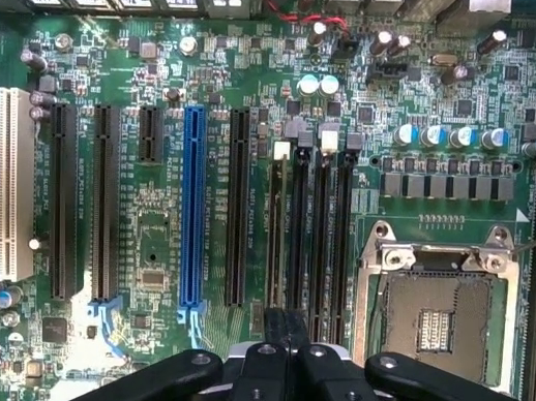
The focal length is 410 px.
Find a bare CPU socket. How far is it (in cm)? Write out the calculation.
Pixel: (436, 311)
Edges: (357, 296), (515, 309)
Size in pixels = √((515 − 357)² + (309 − 296)²) = 159 px
Actual size ≈ 7.5 cm
Distance = focal length × actual size / size in pixels = 410 × 7.5 / 159 = 19.3 cm
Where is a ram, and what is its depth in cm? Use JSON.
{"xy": [274, 229], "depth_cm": 18.8}
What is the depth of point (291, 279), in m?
0.188
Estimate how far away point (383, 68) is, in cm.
17.8
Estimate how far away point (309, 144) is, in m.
0.168
